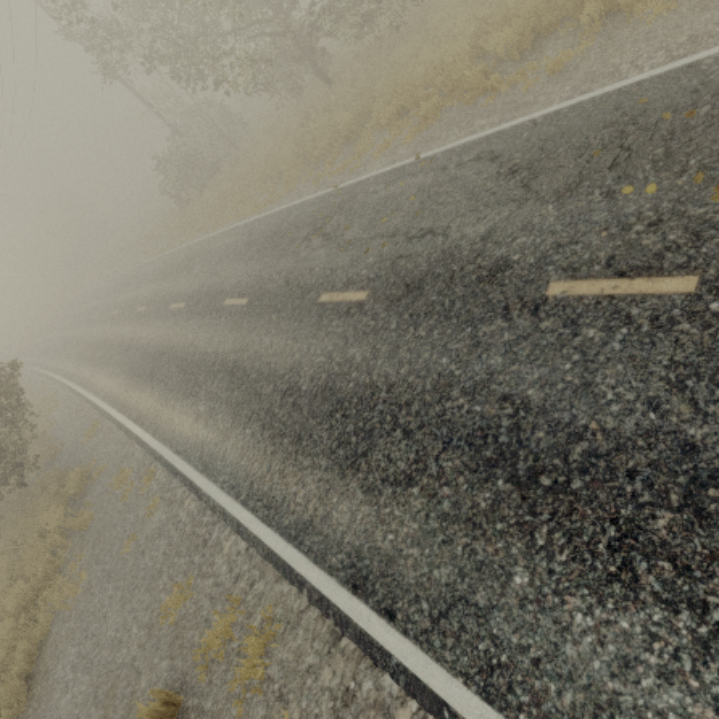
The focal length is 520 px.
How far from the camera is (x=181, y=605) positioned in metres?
7.79

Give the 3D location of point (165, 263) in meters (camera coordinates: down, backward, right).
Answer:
(-4.46, -24.09, -8.69)

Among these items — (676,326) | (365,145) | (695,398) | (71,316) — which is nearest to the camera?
(695,398)

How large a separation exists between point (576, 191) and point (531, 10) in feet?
20.9

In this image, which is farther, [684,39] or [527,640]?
[684,39]

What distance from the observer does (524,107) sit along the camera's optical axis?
8397 millimetres

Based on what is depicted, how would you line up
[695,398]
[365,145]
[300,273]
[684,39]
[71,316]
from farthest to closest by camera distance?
[71,316], [365,145], [300,273], [684,39], [695,398]

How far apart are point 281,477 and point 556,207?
5.03 metres

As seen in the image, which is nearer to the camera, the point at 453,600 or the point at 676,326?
the point at 676,326

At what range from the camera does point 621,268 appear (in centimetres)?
470

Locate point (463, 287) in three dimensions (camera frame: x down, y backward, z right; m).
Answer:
(-0.93, -6.41, 1.33)

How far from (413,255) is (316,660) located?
5.27 m

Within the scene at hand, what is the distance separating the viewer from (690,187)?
4.58m

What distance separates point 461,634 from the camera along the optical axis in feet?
13.8

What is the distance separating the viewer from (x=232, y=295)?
1343cm

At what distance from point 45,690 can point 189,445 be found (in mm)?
4311

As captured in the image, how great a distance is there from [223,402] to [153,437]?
9.22 ft

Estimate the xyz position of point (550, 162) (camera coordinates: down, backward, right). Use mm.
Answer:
(-2701, -6580, 2607)

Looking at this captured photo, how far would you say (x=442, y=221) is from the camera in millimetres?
7761

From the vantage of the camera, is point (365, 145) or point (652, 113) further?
point (365, 145)

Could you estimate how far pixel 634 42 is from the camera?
7067 mm

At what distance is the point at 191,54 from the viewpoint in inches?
739
